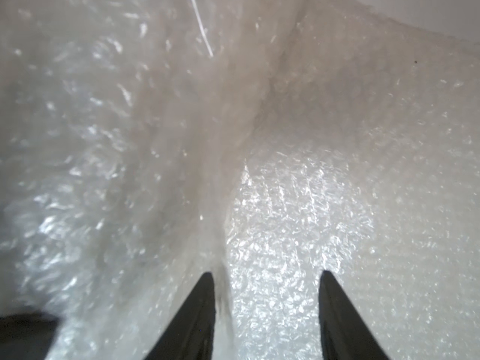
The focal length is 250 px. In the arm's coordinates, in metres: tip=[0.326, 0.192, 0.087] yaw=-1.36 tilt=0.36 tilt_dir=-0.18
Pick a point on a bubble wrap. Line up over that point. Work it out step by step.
Bubble wrap: at (429, 172)
Where the gripper would land: (247, 210)
Error right in the image: about 0.127 m
Error up in the image: about 0.021 m
Image right, in the arm's axes = (cos(yaw), sin(yaw)) = (cos(-1.36), sin(-1.36)) = (0.209, -0.978)
Image up, in the arm's axes = (-sin(yaw), cos(yaw)) = (0.978, 0.209)
Move = error right * image right + error up * image up = 0.127 * (0.209, -0.978) + 0.021 * (0.978, 0.209) = (0.047, -0.120) m
Goal = tip + move = (0.326, 0.192) + (0.047, -0.120) = (0.373, 0.072) m
Distance to move = sqrt(0.047^2 + (-0.120)^2) = 0.129 m
Lined up before moving (within 0.02 m)? 0.129 >= 0.02, so no
